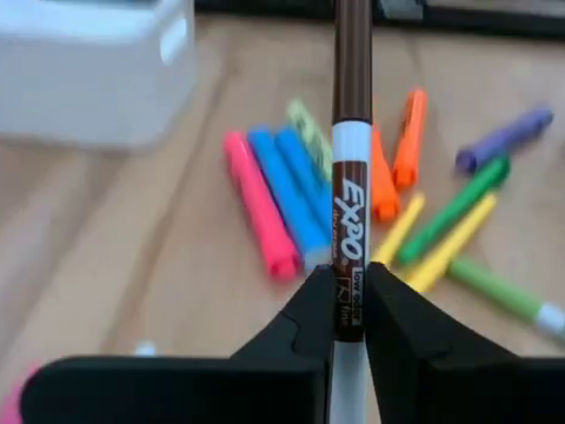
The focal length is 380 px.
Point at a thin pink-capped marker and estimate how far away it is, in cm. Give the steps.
Location: (274, 242)
Edges: (247, 210), (273, 200)
Span in the image = sqrt((273 - 247)^2 + (210 - 200)^2) = 28 px
True span ≈ 1.6 cm
Distance from the camera = focal length * true span / span in the image = 380 * 1.6 / 28 = 21.7 cm
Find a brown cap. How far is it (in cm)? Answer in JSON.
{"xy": [353, 68], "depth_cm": 10.3}
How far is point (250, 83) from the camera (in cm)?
35.1
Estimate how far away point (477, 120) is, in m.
0.331
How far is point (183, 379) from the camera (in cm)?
3.6
